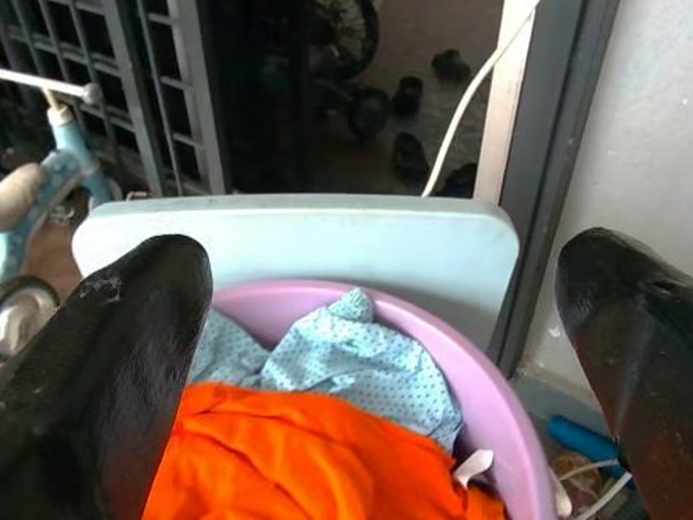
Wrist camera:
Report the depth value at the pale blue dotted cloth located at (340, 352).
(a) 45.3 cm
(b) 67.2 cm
a
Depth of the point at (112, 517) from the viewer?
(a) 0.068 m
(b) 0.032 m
a
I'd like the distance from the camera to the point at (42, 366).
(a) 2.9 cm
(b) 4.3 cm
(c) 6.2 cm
c
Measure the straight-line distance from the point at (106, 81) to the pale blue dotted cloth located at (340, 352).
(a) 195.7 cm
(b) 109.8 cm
b
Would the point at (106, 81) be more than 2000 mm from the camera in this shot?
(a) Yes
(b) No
b
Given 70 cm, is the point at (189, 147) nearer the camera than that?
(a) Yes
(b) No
b
